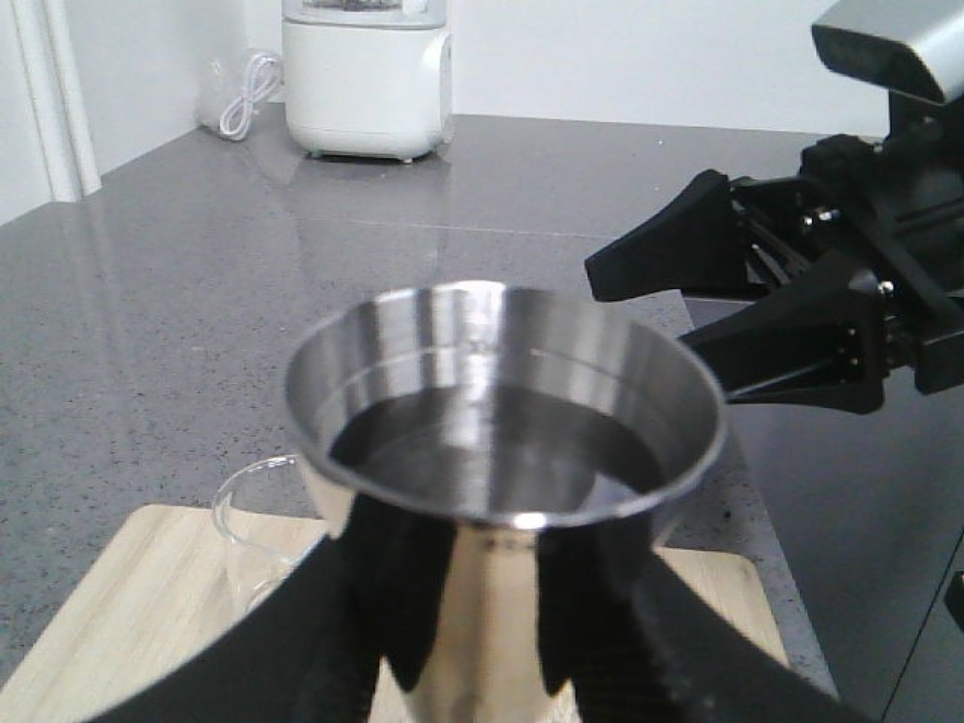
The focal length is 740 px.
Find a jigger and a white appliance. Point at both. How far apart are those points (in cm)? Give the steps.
Jigger: pixel (503, 440), depth ≈ 11.5 cm
White appliance: pixel (366, 61), depth ≈ 82.7 cm
Offset in the image plane ≈ 34.3 cm
Depth offset = 82.7 − 11.5 = 71.2 cm
Total distance = √(offset in the image plane² + depth offset²) = √(34.3² + 71.2²) = 79.0 cm
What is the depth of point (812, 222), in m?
0.280
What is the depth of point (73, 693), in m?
0.247
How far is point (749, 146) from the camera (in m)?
1.097
